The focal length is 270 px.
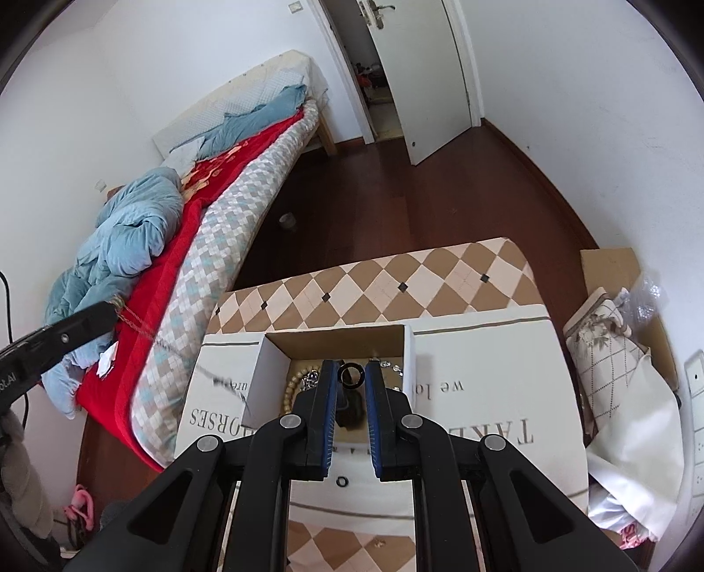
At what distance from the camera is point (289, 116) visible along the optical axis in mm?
1299

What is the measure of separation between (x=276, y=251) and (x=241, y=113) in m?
1.23

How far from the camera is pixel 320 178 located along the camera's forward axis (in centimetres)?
171.9

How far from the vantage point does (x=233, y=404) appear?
1.178ft

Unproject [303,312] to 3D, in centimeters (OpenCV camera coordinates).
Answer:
(-7.3, 2.1, 42.2)

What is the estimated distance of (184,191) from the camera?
3.980 ft

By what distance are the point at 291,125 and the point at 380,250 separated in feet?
2.77

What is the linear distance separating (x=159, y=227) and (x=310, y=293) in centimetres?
55.2

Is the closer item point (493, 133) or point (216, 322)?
point (216, 322)

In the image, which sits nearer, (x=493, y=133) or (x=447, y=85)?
(x=447, y=85)

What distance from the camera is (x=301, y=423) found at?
7.7 cm

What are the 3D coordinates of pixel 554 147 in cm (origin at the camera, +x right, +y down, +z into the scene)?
(89.2, -66.2, 79.2)

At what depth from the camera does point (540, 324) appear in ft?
0.93

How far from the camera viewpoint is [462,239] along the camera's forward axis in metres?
1.01

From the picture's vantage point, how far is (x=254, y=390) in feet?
0.95

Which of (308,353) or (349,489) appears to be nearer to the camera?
(349,489)

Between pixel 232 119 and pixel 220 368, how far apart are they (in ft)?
6.25

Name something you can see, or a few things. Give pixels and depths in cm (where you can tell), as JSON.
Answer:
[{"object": "box", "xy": [409, 352], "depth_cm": 25.3}, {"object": "black ring", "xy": [351, 377]}, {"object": "checked table", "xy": [374, 282], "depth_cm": 41.2}, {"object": "white printed cloth", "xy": [484, 387], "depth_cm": 26.8}, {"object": "beaded bracelet", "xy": [293, 385]}]
